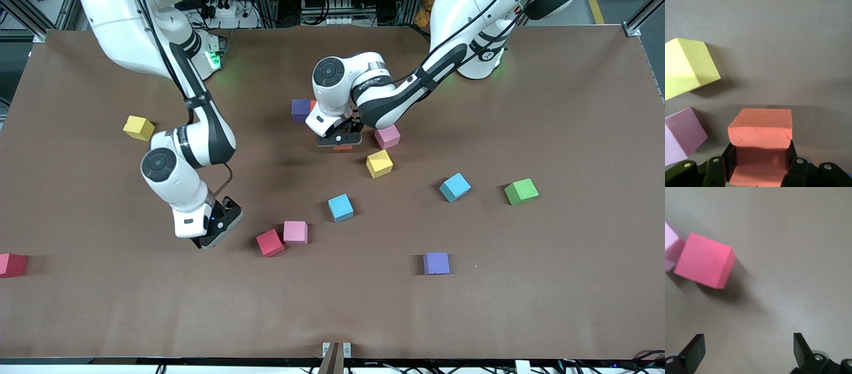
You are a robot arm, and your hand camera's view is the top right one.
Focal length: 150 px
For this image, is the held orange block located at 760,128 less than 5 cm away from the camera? nope
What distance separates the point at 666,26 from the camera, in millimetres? 241 mm
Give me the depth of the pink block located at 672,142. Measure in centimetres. 21.6 cm
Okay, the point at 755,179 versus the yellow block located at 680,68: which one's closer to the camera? the point at 755,179
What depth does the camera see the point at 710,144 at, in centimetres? 27.8 cm
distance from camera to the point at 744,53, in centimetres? 22.9 cm
